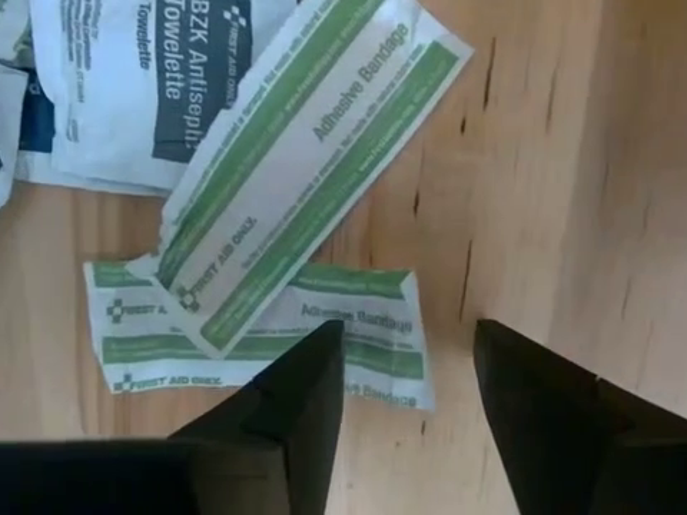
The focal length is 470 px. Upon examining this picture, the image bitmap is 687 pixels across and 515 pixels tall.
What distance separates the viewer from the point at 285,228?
10.9 centimetres

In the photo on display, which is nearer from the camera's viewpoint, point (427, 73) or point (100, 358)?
point (427, 73)

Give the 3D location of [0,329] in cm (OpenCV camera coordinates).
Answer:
(-9.3, 2.0, 13.1)

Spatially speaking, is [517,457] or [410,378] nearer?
[517,457]

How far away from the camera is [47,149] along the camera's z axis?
11.1 cm

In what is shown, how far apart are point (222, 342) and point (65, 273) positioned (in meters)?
0.044

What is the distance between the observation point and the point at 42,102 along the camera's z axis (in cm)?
10.8

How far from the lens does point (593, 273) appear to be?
3.92 inches

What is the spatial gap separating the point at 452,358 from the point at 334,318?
0.030 meters

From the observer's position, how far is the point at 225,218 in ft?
0.365

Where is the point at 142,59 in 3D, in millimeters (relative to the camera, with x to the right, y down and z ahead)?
(-42, -42, 100)

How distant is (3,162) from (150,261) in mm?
41

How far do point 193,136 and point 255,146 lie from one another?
0.045 ft

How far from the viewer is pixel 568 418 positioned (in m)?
0.064

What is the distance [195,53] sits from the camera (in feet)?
0.324

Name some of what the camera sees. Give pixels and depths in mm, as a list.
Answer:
- green-striped adhesive bandage packet (264, 344): 117 mm

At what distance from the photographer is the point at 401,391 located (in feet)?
0.377

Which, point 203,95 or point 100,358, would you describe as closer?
point 203,95
